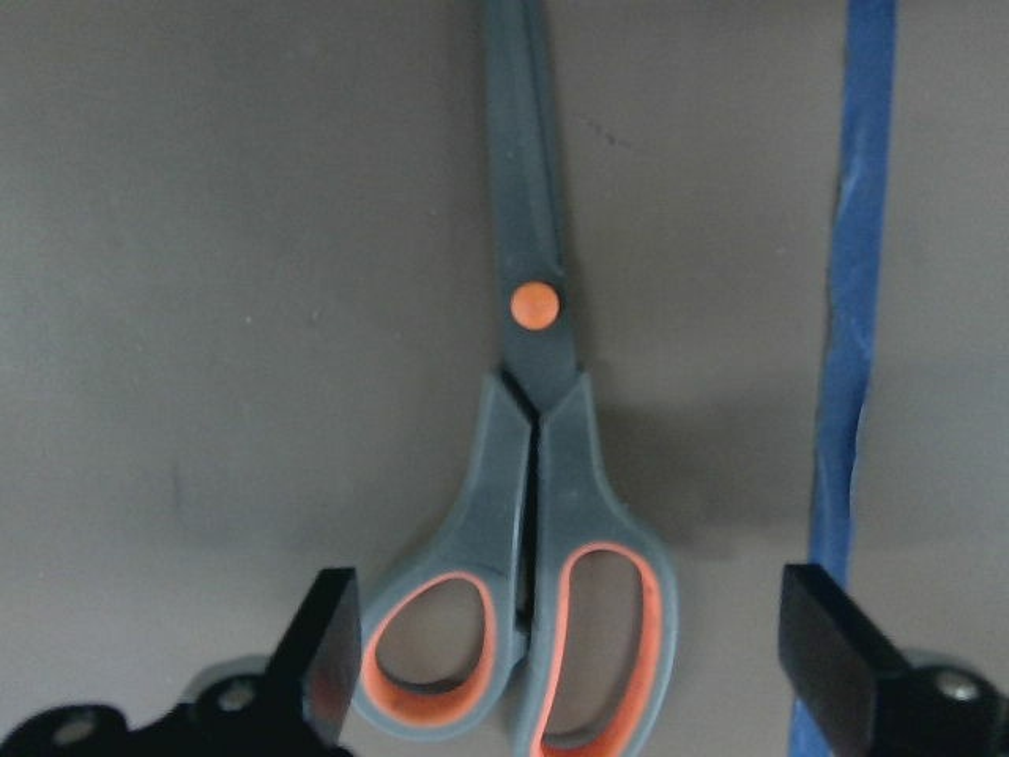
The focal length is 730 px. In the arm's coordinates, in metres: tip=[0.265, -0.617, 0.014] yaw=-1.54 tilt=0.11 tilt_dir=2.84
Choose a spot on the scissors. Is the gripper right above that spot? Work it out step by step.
Scissors: at (538, 461)
Going straight down, the gripper lands at: (564, 626)
Error right in the picture ≈ -0.006 m
Error up in the picture ≈ 0.038 m
Picture right, in the arm's axes = (cos(yaw), sin(yaw)) = (cos(-1.54), sin(-1.54)) = (0.031, -1.000)
Picture up, in the arm's axes = (-sin(yaw), cos(yaw)) = (1.000, 0.031)
Move = error right × picture right + error up × picture up = -0.006 × (0.031, -1.000) + 0.038 × (1.000, 0.031) = (0.038, 0.007) m
Goal = tip + move = (0.265, -0.617) + (0.038, 0.007) = (0.303, -0.610) m
Length of the move = √(0.038² + 0.007²) = 0.039 m
Lined up (within 0.02 m)? 0.039 ≥ 0.02, so no
